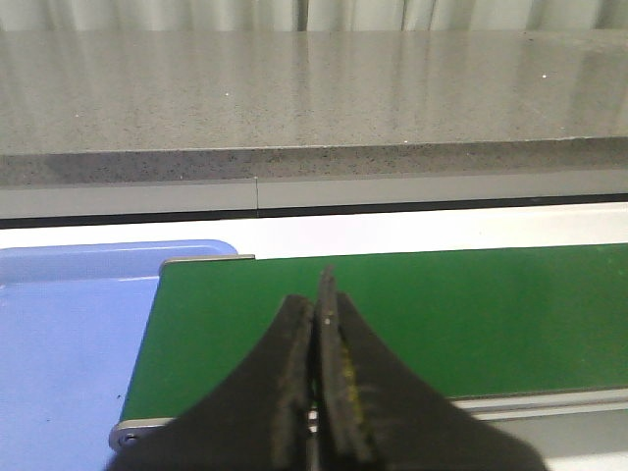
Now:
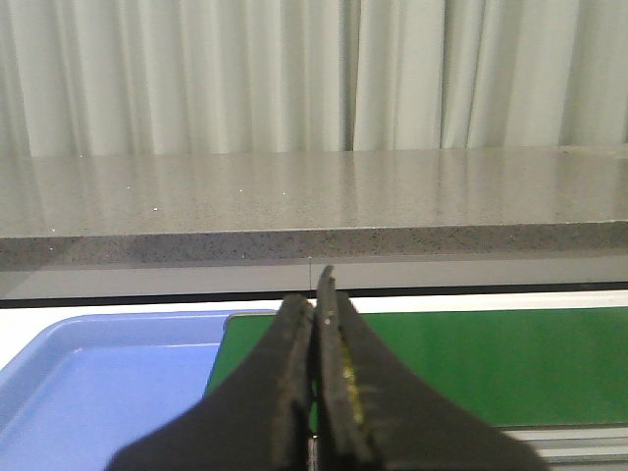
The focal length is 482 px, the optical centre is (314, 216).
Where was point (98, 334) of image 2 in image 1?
[22, 271]
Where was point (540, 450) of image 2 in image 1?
[477, 415]
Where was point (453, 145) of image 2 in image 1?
[416, 26]
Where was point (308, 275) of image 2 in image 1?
[254, 194]
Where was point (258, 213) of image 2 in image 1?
[197, 123]
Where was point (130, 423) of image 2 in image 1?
[64, 376]
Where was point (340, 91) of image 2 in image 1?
out of view
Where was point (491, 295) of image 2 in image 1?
[441, 213]
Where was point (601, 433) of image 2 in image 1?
[538, 400]
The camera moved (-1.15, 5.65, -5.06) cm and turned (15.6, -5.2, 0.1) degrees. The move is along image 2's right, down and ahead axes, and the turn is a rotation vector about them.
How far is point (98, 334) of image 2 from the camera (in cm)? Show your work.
In image 1: (22, 271)
Lens distortion: small
Corrected for the turn = (22, 271) rotated by (-15.6, 5.2, -0.1) degrees = (61, 406)
Parallax in y = 406 - 334 = 72 px
Pixels from centre = 406 - 216 = 190 px
Depth = (focal length · move down - pixels from centre · move ahead) / parallax = (482 · 5.65 - 190 · (-5.06)) / 72 = (2723.3 - (-961.4)) / 72 = 3684.7 / 72 = 51.2 cm
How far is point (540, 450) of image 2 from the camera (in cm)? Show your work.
In image 1: (477, 415)
Lens distortion: small
Corrected for the turn = (477, 415) rotated by (-15.6, 5.2, -0.1) degrees = (563, 606)
Parallax in y = 606 - 450 = 156 px
Pixels from centre = 606 - 216 = 390 px
Depth = (focal length · move down - pixels from centre · move ahead) / parallax = (482 · 5.65 - 390 · (-5.06)) / 156 = (2723.3 - (-1973.4)) / 156 = 4696.7 / 156 = 30.1 cm
